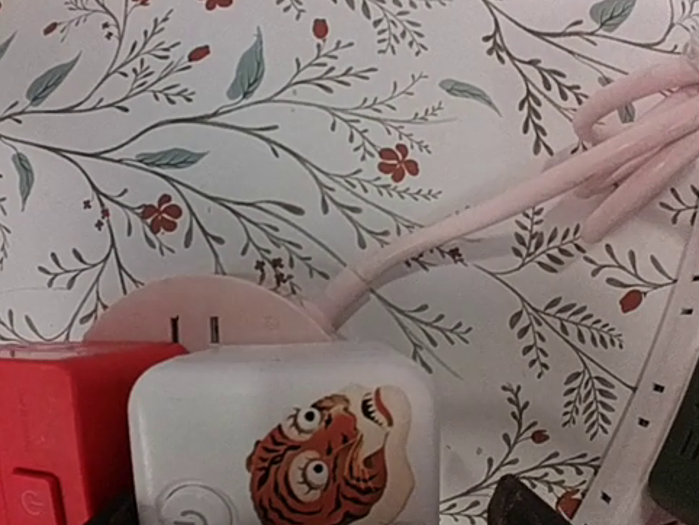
[request] i need the depth for the spot at pixel 493,416
Report lengths in inches. Leave out the unit.
[reply] 6.5
[request] Quick one: depth of the spot at pixel 476,473? Report lengths in inches. Leave out the unit.
[reply] 6.4
[request] Of the spot at pixel 505,447 and the spot at pixel 51,463, which has the smaller depth?
[reply] spot at pixel 51,463
[request] From this vantage point, how far off is the spot at pixel 379,251? Report lengths in inches. Leave out the unit.
[reply] 6.7
[request] Is the separation between the spot at pixel 445,32 and the camera under 10 in? Answer yes or no.
[reply] Yes.
[request] What's the distance to the spot at pixel 400,296 from the camera position? Report lengths in inches. Leave out the unit.
[reply] 6.6
[request] Tell me the distance between the spot at pixel 445,32 and the spot at pixel 379,251. Report lengths in inches. Leave out the unit.
[reply] 3.6
